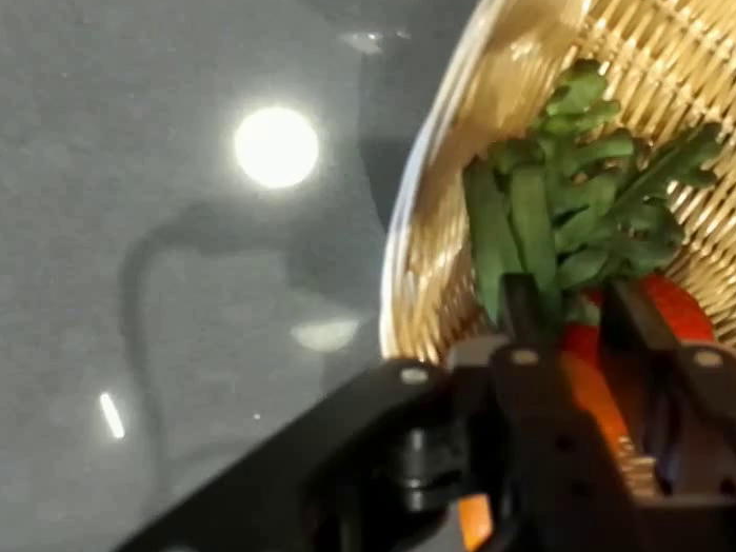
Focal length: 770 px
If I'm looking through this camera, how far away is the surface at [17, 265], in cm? 24.7 centimeters.
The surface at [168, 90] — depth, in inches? 8.6 inches.
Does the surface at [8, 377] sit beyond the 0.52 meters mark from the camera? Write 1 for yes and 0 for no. 0
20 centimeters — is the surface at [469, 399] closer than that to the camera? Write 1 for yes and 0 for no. 1
